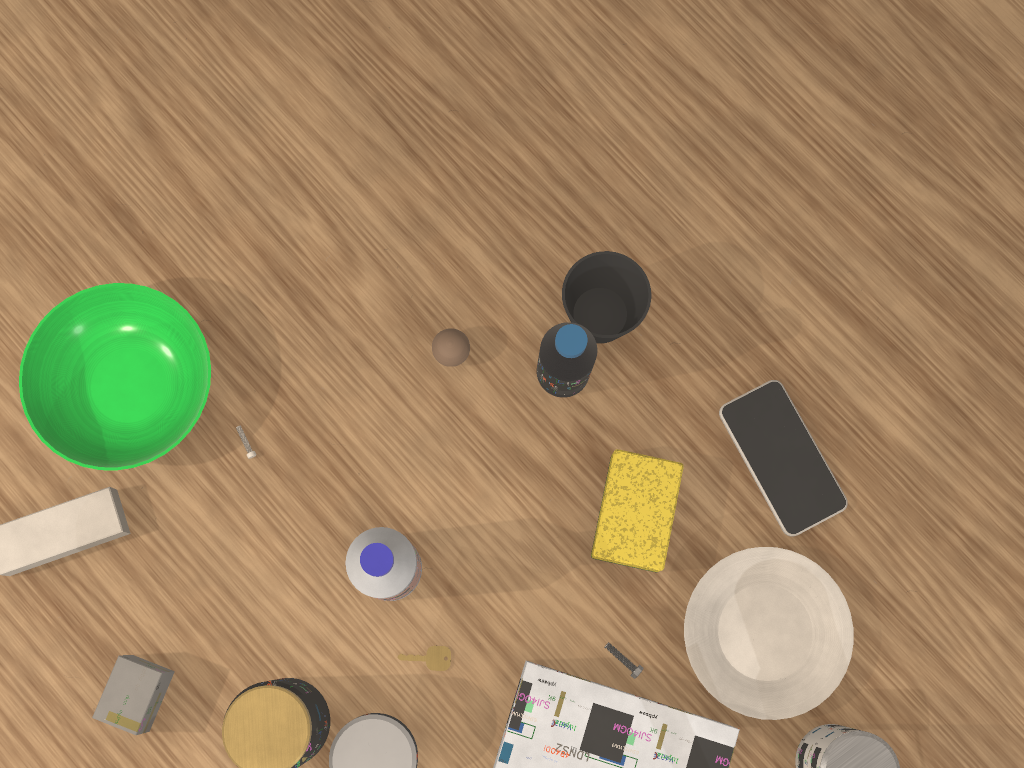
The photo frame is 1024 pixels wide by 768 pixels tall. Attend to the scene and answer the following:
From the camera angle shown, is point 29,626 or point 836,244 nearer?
point 29,626

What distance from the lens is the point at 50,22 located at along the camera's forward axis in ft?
4.79

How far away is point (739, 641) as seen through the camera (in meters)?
1.34

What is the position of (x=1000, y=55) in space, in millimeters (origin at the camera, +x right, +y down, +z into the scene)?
(539, -362, 1468)

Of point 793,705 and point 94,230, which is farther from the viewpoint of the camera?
point 94,230

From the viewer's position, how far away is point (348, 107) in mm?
1445

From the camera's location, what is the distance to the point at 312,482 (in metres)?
1.37

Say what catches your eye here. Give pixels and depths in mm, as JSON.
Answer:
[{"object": "bowl", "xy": [115, 376], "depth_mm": 1382}, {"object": "cup", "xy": [606, 295], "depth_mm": 1406}]

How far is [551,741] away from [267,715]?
26.8 centimetres

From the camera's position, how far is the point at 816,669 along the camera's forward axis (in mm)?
1330

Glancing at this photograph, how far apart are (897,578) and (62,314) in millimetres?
892

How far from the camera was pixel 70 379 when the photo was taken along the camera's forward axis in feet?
4.51

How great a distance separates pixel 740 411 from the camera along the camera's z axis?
1.38 m

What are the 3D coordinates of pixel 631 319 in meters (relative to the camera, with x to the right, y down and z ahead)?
(0.123, -0.067, 1.374)

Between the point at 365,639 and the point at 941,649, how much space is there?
1.909ft

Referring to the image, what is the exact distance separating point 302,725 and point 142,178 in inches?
24.10

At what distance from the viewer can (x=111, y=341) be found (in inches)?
54.61

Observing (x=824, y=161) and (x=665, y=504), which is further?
(x=824, y=161)
